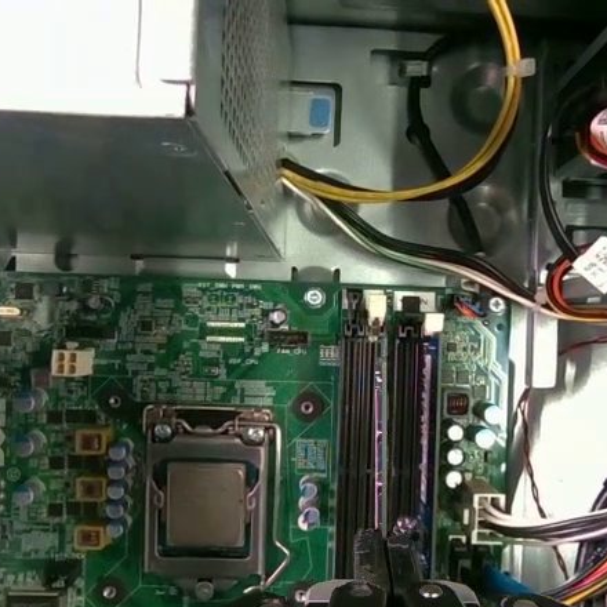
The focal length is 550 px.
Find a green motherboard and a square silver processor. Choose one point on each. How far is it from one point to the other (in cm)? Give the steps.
Green motherboard: at (231, 345), depth ≈ 21.5 cm
Square silver processor: at (207, 502), depth ≈ 20.9 cm
Difference across the image ≈ 6.1 cm
Depth difference = 21.5 − 20.9 = 0.6 cm
Straight-line distance = √(difference across the image² + depth difference²) = √(6.1² + 0.6²) = 6.1 cm
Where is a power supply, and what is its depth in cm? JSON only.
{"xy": [50, 164], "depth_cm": 9.8}
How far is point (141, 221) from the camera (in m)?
0.149
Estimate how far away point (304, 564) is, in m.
0.216
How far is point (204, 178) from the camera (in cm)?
10.4
